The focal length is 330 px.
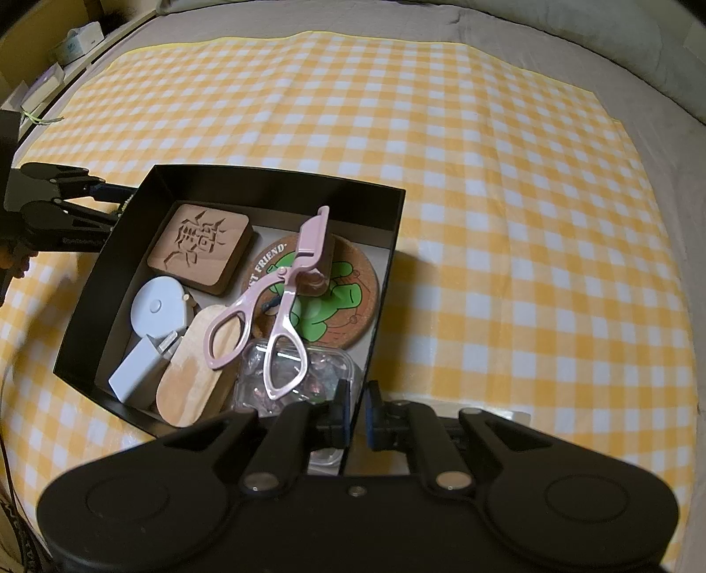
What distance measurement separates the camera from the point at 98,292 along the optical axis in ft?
0.655

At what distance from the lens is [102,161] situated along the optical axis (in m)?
0.309

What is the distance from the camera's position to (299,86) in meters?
0.349

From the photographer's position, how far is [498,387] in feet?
0.722

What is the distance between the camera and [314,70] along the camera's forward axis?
0.364 meters

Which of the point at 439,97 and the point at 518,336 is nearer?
the point at 518,336

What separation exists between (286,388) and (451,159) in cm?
26.3

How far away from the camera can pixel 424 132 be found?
31.2cm

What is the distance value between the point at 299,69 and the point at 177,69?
244 millimetres

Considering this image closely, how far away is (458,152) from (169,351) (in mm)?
322

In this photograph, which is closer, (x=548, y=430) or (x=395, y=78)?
(x=548, y=430)

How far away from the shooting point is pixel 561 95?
371 millimetres

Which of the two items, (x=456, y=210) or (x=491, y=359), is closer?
(x=491, y=359)

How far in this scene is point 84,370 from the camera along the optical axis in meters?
0.189

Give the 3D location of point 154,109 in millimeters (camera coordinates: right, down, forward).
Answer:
(-305, -299, 348)

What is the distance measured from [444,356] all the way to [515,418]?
0.071 meters

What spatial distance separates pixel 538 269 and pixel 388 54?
384mm

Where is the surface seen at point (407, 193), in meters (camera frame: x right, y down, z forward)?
(0.041, -0.106, 0.280)

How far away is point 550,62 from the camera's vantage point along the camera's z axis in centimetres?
42.3

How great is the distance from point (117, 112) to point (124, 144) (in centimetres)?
11.5

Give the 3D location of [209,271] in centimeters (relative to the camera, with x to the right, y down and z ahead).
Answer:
(-11.6, -3.1, 23.4)

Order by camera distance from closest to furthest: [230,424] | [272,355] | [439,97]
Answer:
[230,424], [272,355], [439,97]

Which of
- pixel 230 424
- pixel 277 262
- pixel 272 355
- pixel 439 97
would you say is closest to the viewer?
pixel 230 424
